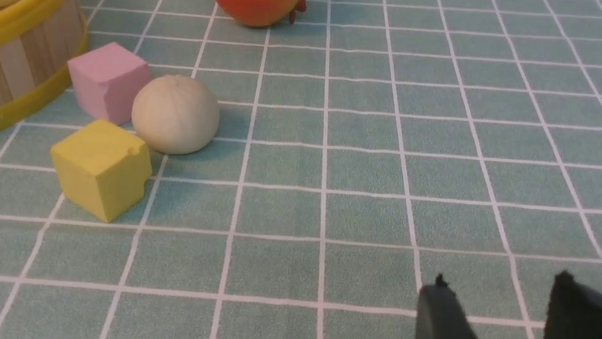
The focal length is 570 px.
The surface at x=328, y=156: how much farther than the surface at x=475, y=260? (Unit: centimeters) Digits only. 5.6
depth from camera for the surface at x=523, y=308
(Unit: centimeters) Digits only. 27.8
The surface at x=499, y=81 or the surface at x=170, y=322: which one is farther away from the camera? surface at x=499, y=81
Where along the depth axis is the surface at x=39, y=185, counting from the camera? (Unit: centimeters) Digits only. 32.2
